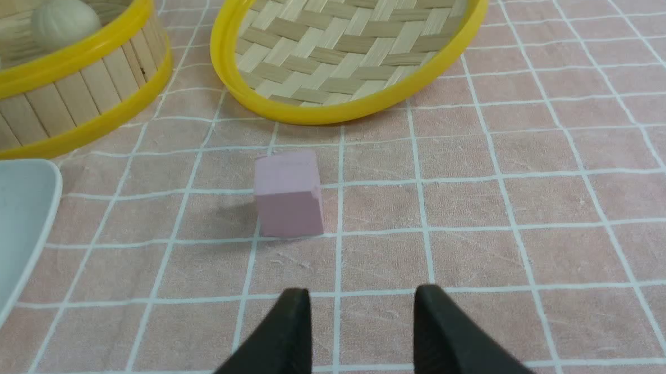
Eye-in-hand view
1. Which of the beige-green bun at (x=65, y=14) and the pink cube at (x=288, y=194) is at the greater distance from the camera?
the beige-green bun
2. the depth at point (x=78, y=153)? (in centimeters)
37.0 cm
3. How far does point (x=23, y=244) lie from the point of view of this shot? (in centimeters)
29.4 cm
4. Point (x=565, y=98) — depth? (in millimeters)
363 mm
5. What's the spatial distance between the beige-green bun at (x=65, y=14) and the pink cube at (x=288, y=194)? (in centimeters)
26.2 cm
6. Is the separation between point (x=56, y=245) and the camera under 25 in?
yes
